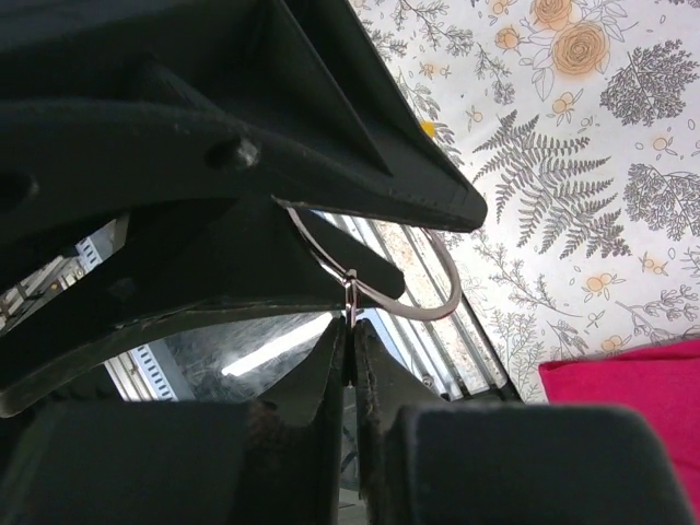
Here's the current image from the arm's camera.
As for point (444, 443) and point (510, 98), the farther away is point (510, 98).
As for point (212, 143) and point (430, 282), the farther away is point (430, 282).
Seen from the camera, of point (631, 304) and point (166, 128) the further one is point (631, 304).
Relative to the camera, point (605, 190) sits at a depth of 35.4 cm.
